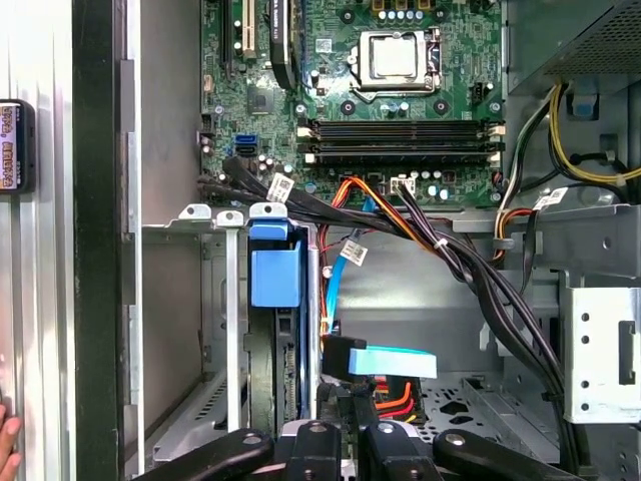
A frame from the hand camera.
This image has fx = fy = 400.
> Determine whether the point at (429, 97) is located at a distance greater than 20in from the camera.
nope
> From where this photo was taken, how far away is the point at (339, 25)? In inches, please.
12.6in
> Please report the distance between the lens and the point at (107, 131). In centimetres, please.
16.6cm
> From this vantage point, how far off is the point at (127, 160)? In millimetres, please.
172mm
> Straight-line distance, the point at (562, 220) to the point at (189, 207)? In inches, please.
8.3in
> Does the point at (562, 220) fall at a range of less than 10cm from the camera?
nope
